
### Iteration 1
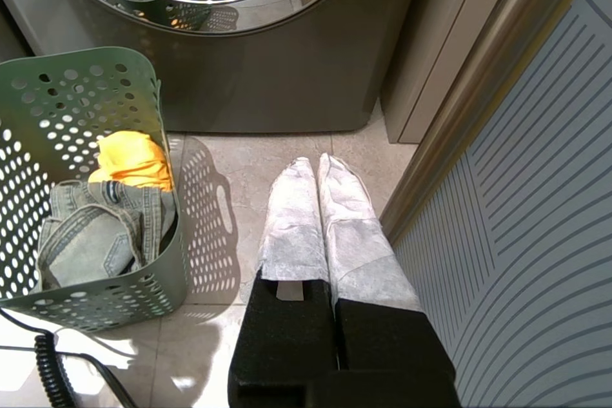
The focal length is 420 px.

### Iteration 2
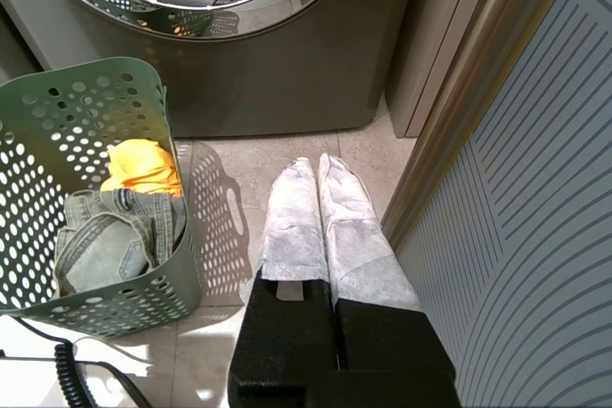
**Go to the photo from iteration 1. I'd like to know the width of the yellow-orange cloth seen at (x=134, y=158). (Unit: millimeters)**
Just about 129 mm.

